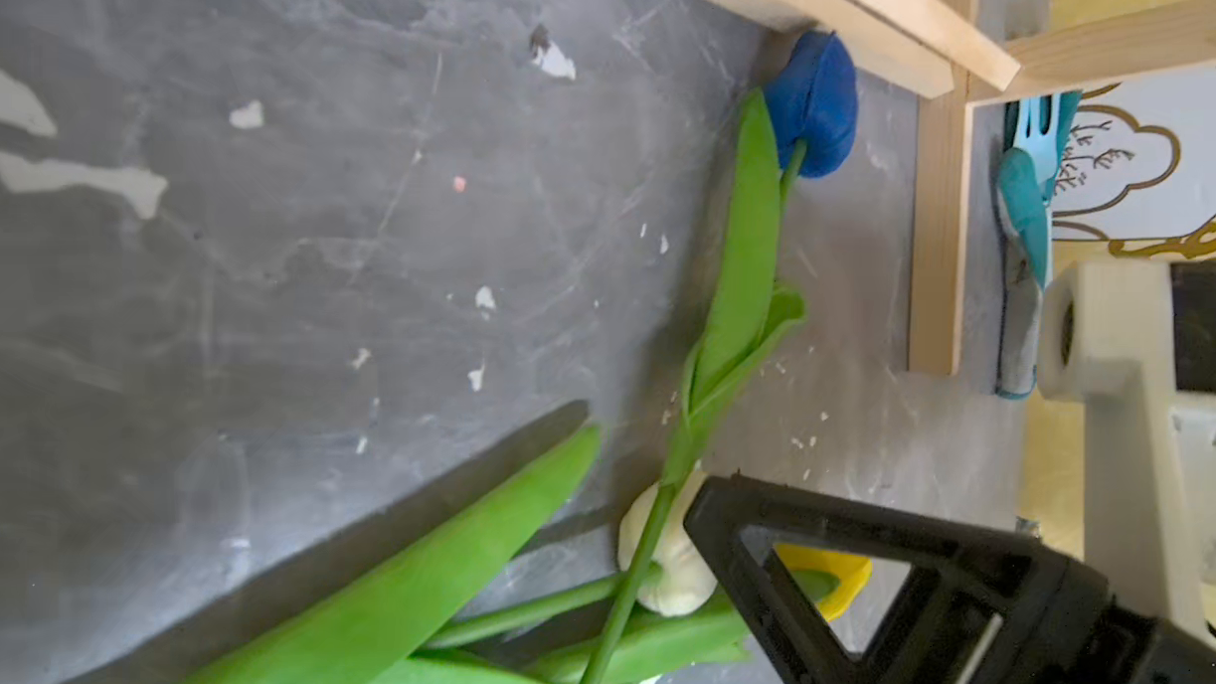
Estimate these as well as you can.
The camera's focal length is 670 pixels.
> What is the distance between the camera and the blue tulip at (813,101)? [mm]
It's 212 millimeters away.
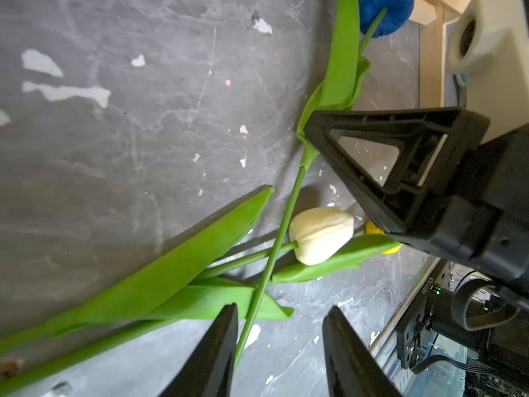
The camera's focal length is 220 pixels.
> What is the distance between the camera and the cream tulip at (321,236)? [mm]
It's 145 millimeters away.
